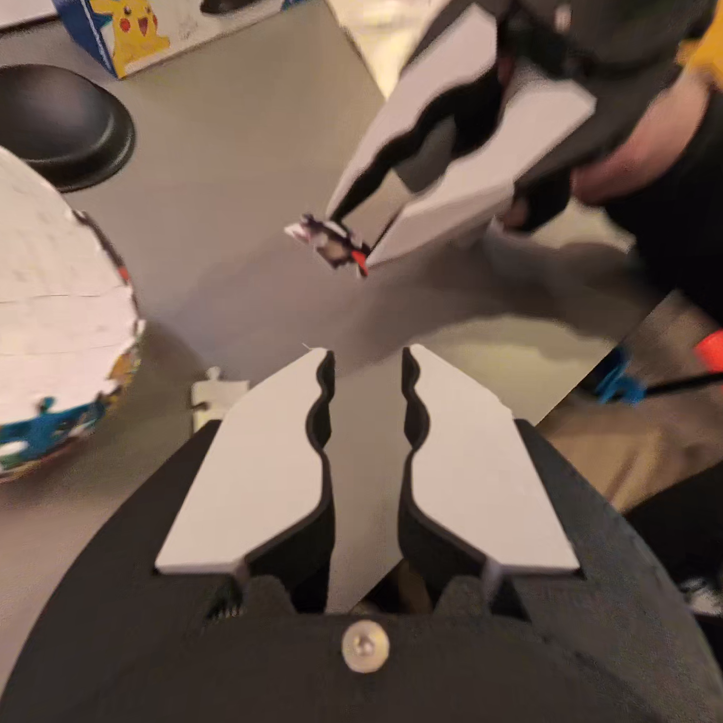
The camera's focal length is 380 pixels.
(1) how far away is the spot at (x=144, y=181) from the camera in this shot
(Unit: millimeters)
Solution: Roughly 240 mm from the viewpoint.
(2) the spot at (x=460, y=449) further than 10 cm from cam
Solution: No.
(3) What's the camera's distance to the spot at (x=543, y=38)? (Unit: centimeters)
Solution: The spot at (x=543, y=38) sits about 16.0 cm away.
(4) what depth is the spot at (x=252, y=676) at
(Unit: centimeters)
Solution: About 4.4 cm.
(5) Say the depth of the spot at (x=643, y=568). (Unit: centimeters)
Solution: Roughly 5.9 cm.
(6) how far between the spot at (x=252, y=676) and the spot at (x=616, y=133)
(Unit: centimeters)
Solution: 19.4 cm
